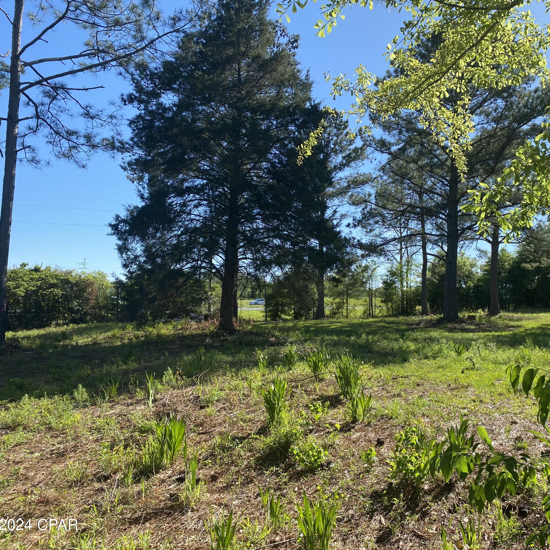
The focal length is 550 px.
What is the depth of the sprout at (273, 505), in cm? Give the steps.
Endpoints: (268, 487), (279, 528)
Real size ≈ 28.1 cm
Apparent size = √((279 − 268)² + (528 − 487)²) = 42 px
Distance = focal length × real size / apparent size = 550 × 28.1 / 42 = 368.0 cm
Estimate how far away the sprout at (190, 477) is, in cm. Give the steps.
Endpoints: (186, 443), (183, 502)
Real size ≈ 41.0 cm
Apparent size = √((186 − 183)² + (502 − 443)²) = 59 px
Distance = focal length × real size / apparent size = 550 × 41.0 / 59 = 382.2 cm
